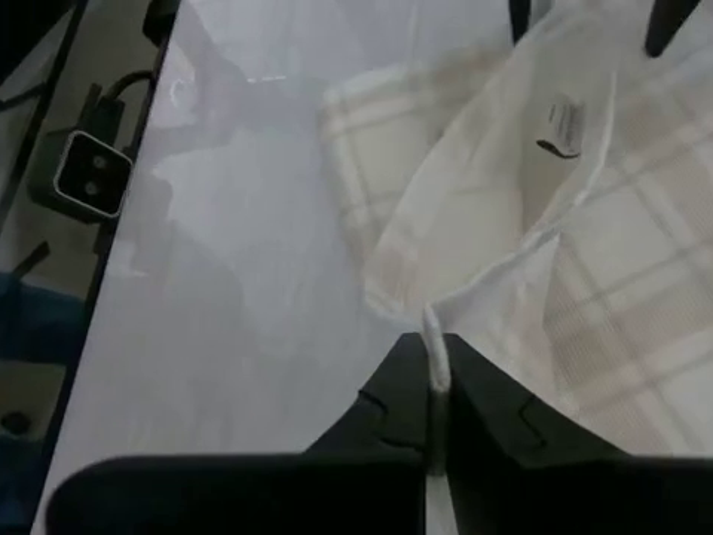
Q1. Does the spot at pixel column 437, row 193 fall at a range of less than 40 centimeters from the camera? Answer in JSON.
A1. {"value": true}

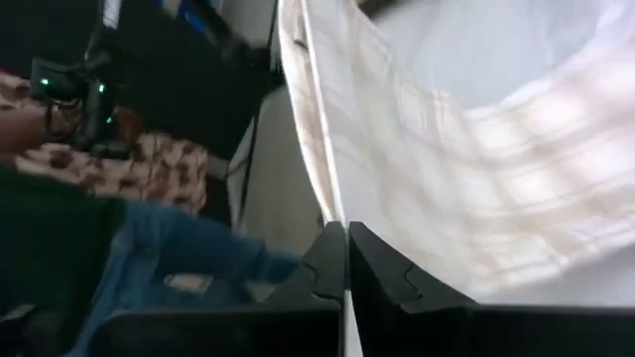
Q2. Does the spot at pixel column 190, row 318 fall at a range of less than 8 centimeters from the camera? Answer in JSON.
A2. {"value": true}

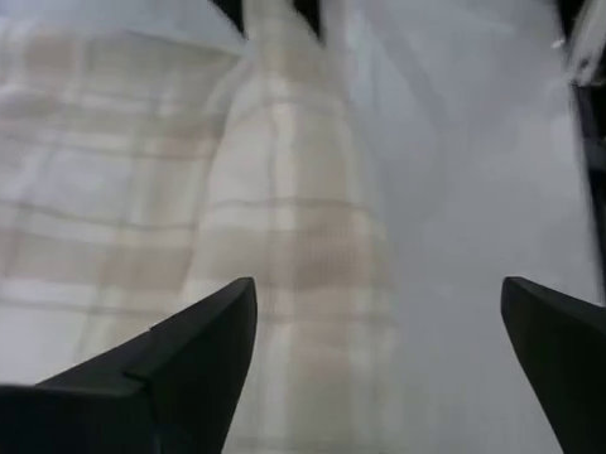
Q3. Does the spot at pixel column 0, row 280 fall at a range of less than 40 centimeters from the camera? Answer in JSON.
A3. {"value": true}

